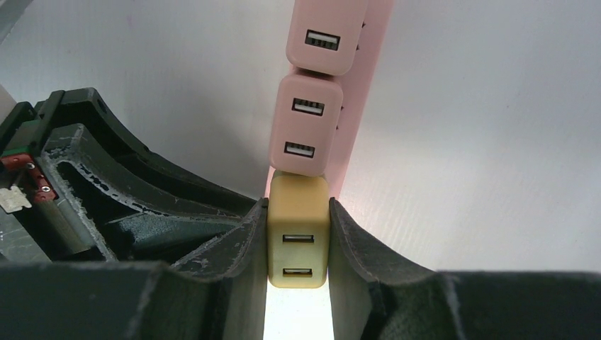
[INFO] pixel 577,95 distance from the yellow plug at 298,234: 19.3 centimetres
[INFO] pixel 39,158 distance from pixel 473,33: 21.5 centimetres
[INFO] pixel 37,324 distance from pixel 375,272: 5.9 centimetres
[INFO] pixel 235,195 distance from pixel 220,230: 3.7 centimetres
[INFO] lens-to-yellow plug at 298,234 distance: 12.2 centimetres
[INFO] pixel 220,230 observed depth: 15.8 centimetres
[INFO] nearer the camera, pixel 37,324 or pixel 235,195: Pixel 37,324
